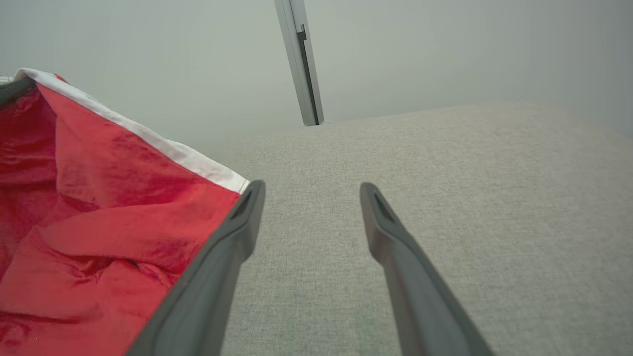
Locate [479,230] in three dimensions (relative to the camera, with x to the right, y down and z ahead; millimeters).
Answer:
(126, 42, 183)

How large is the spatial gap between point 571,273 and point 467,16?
581mm

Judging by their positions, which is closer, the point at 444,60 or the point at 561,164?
the point at 561,164

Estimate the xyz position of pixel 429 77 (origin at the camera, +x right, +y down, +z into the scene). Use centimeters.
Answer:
(28.6, -24.6, 60.0)

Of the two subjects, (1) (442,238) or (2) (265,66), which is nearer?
(1) (442,238)

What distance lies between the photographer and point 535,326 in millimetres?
129

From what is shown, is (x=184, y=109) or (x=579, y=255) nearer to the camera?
(x=579, y=255)

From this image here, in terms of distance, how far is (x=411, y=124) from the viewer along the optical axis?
1.156 ft

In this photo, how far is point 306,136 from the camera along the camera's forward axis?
0.384 m

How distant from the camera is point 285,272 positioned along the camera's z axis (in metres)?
0.184

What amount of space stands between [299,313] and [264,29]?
627mm

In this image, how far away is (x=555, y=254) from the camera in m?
0.157

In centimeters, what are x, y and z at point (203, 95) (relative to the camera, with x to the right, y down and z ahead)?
(-32.6, -23.3, 69.8)

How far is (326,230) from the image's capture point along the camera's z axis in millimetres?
208

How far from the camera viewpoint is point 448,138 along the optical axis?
11.68 inches

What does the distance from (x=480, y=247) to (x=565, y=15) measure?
65.7cm

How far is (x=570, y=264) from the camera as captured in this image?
0.491ft

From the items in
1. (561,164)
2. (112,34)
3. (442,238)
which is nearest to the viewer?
(442,238)

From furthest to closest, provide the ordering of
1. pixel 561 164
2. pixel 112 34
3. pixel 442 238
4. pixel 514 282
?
pixel 112 34 → pixel 561 164 → pixel 442 238 → pixel 514 282

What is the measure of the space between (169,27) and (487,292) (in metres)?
0.802

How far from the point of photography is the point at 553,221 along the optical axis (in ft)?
0.581

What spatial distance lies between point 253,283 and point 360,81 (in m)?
0.577

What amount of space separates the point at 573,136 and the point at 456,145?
0.129 metres
